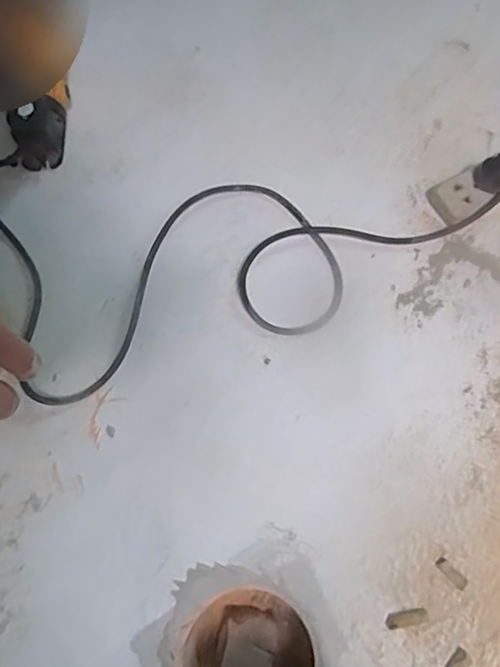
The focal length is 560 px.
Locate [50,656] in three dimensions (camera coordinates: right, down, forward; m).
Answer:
(-0.155, 0.250, 0.470)

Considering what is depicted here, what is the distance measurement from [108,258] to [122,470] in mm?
215

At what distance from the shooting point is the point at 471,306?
537 millimetres

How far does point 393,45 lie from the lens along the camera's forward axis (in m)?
0.684

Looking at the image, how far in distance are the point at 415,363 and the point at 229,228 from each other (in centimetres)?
22.8

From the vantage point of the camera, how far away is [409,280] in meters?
0.550

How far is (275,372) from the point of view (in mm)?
529

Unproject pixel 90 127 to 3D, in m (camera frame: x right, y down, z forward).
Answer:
(-0.186, -0.240, 0.636)

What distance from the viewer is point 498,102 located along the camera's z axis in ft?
2.021

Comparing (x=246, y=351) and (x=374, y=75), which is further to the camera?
(x=374, y=75)

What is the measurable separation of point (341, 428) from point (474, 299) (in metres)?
0.182

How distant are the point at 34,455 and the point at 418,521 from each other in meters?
0.338

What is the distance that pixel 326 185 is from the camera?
1.942 ft

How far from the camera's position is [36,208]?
59.7 centimetres

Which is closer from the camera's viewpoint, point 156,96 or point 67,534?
point 67,534

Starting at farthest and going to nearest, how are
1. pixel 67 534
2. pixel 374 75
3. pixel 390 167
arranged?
pixel 374 75, pixel 390 167, pixel 67 534

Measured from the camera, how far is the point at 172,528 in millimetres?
497

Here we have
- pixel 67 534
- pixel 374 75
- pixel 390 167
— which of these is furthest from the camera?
pixel 374 75

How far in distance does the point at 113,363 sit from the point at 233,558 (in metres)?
0.196

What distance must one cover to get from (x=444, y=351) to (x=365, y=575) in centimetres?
20.6

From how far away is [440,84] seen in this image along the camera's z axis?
63.7 centimetres

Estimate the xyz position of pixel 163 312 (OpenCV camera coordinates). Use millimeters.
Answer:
(-85, -22, 553)

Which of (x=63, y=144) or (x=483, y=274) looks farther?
(x=63, y=144)
